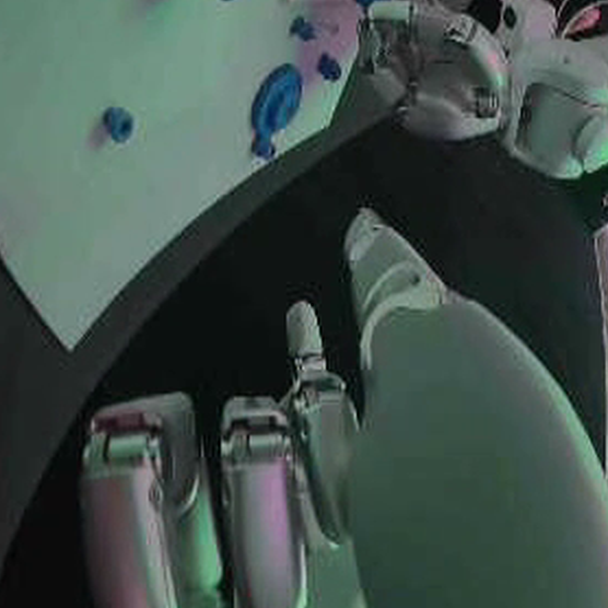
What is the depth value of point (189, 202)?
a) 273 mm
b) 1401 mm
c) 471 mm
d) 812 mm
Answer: a) 273 mm
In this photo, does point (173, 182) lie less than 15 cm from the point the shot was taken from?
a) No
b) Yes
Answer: a) No
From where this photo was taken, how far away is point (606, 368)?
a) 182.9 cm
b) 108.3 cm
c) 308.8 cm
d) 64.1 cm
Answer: b) 108.3 cm
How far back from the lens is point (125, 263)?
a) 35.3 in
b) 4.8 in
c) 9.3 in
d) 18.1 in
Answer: c) 9.3 in
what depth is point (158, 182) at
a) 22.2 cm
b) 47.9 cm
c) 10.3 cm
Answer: a) 22.2 cm
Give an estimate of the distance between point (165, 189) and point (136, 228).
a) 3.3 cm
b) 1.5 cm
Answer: a) 3.3 cm
